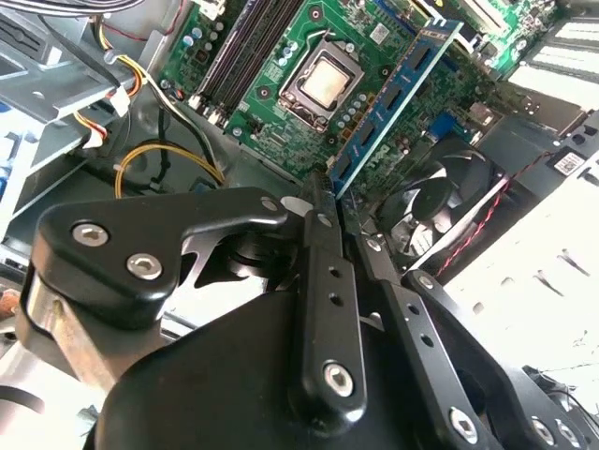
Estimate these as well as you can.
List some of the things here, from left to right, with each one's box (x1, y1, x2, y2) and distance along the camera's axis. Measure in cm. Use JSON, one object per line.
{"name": "yellow cable", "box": [73, 112, 108, 140], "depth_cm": 26.5}
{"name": "white cable connector", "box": [82, 128, 104, 149], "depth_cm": 28.4}
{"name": "yellow cable", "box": [98, 24, 143, 98], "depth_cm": 27.8}
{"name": "white cable connector", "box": [110, 85, 130, 117], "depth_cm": 25.6}
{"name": "yellow cable", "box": [114, 143, 225, 199], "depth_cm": 30.5}
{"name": "green motherboard", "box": [161, 0, 554, 200], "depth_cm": 30.4}
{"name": "black cooling fan", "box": [379, 136, 495, 259], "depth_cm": 26.6}

